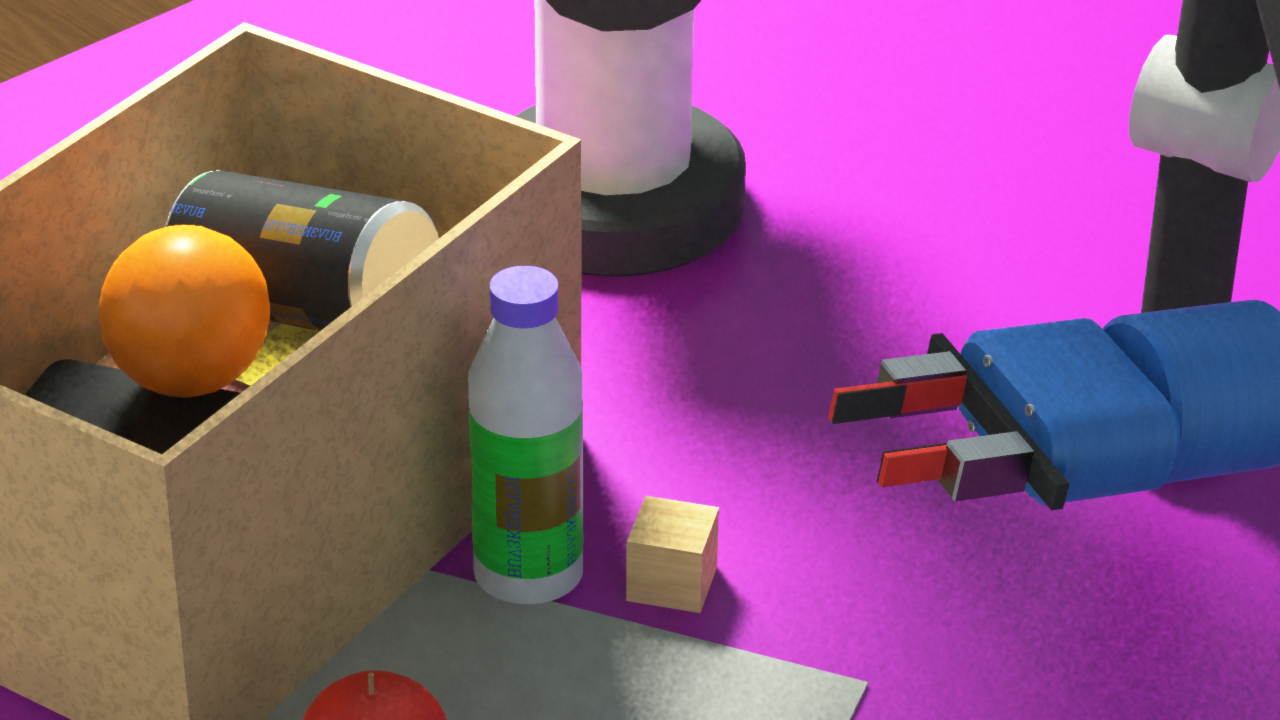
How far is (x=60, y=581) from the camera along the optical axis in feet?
4.347

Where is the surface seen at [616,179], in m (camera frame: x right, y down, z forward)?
(-0.013, -0.096, 1.662)

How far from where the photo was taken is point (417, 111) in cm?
149.3

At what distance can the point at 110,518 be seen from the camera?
4.206 feet

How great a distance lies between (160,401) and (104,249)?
111 mm

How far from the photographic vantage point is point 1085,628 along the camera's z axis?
1.433 meters

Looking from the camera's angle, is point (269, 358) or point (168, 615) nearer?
point (168, 615)

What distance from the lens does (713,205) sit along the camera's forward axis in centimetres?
166.5

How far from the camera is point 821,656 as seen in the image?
4.644ft

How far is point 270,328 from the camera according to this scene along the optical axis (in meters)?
1.615

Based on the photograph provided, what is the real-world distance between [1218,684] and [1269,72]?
278mm

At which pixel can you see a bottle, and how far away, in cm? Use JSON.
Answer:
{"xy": [526, 445], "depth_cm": 138.7}

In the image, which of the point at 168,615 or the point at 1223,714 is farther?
the point at 1223,714

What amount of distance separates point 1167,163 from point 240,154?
460mm

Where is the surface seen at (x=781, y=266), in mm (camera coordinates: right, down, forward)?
(76, -50, 1675)

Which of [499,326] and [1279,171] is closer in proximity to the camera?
[499,326]

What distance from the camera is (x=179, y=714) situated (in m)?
1.325

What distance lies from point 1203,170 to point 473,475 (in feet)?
1.193
